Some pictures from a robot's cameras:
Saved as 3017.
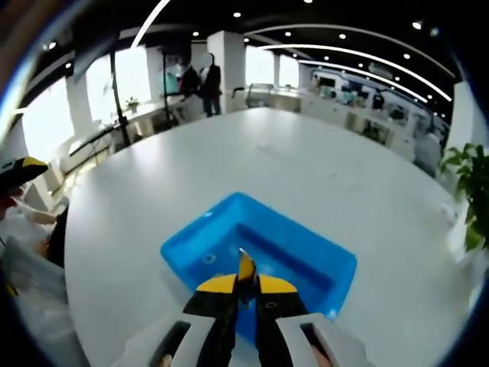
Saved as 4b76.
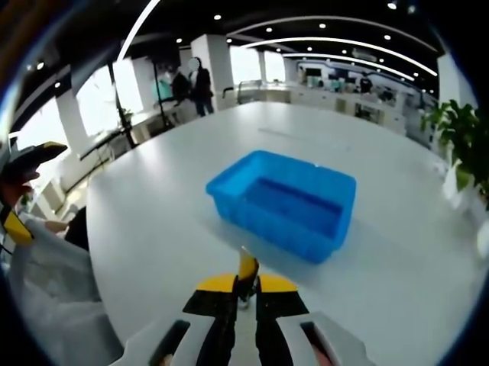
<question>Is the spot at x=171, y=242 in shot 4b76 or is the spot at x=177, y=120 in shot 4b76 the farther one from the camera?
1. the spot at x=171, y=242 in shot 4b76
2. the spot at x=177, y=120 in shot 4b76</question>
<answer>2. the spot at x=177, y=120 in shot 4b76</answer>
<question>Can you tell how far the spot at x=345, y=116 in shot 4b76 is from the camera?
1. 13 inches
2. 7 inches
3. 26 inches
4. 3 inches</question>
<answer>3. 26 inches</answer>
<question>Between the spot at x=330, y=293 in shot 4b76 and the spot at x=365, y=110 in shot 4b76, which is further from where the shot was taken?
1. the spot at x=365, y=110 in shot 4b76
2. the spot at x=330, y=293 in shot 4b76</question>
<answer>1. the spot at x=365, y=110 in shot 4b76</answer>
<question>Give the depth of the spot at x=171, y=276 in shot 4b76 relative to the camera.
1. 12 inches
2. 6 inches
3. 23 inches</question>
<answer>2. 6 inches</answer>
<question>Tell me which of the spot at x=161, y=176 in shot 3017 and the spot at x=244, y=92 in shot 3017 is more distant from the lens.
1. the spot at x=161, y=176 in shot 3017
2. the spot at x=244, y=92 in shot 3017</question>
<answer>2. the spot at x=244, y=92 in shot 3017</answer>
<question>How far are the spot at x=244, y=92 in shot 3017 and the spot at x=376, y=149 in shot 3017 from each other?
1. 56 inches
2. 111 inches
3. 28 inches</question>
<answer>2. 111 inches</answer>
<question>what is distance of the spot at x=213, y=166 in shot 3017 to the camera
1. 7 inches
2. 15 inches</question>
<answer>2. 15 inches</answer>
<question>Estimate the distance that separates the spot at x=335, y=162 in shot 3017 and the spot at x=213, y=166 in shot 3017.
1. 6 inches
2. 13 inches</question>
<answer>2. 13 inches</answer>
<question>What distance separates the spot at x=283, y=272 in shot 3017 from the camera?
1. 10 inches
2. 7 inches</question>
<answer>2. 7 inches</answer>
